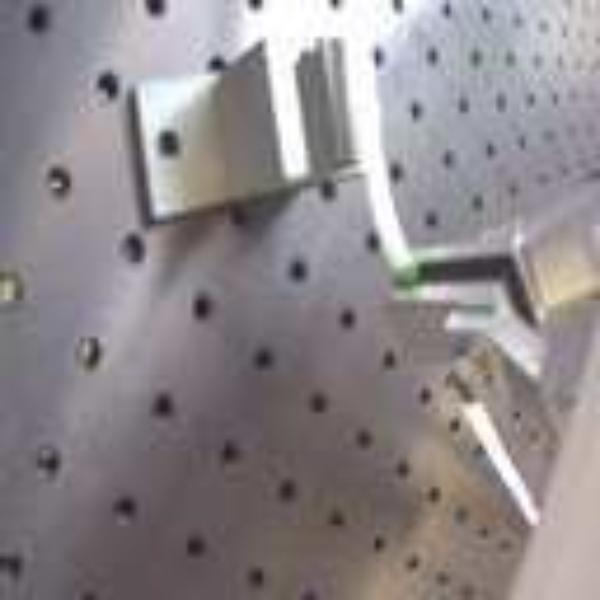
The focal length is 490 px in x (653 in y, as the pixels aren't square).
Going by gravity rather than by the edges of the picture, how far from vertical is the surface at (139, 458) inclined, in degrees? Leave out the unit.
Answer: 90
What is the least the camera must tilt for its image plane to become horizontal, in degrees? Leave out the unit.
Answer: 35
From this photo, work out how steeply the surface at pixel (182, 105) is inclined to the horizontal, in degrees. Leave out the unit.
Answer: 1
